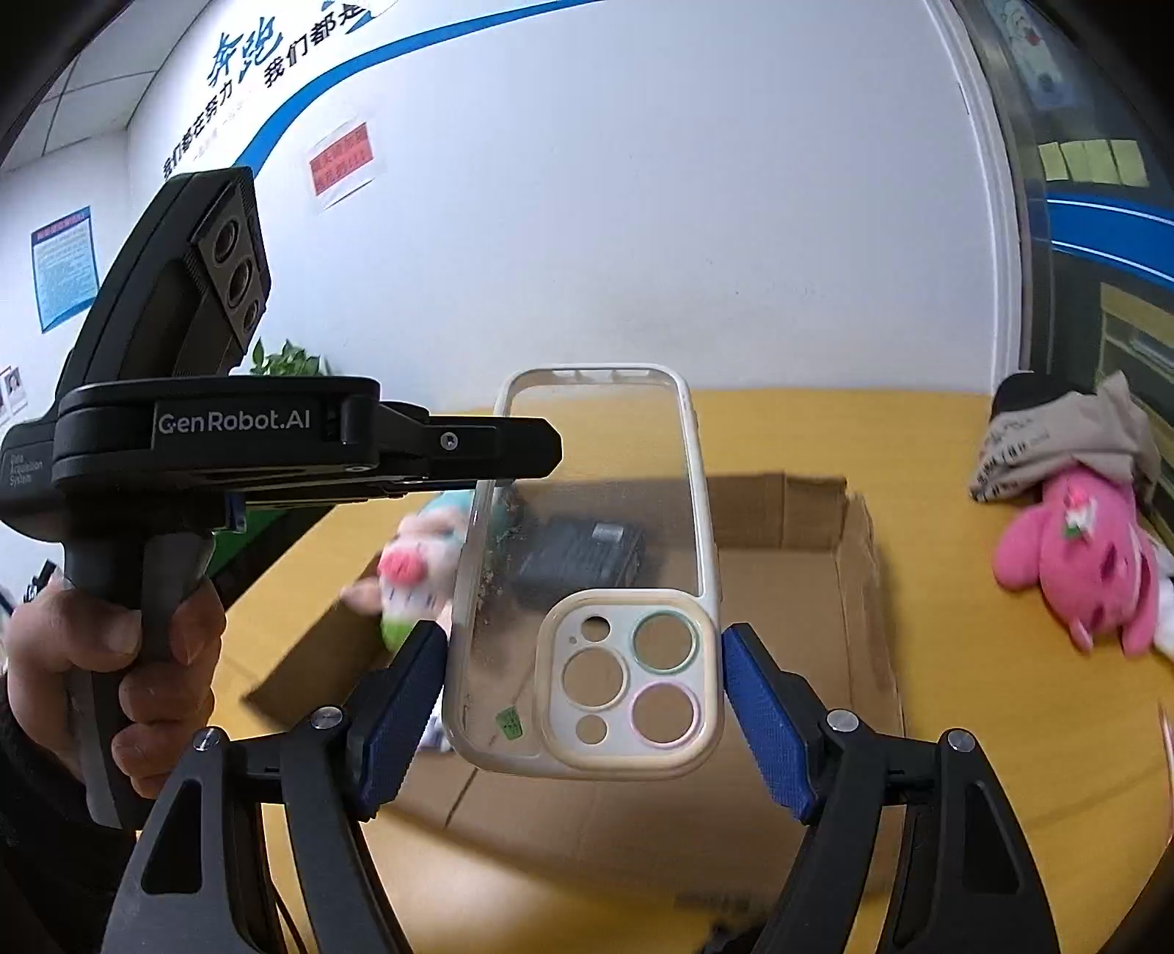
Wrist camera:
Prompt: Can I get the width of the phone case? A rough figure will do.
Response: 7 centimetres wide.

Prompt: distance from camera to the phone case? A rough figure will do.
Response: About 11 centimetres from the camera.

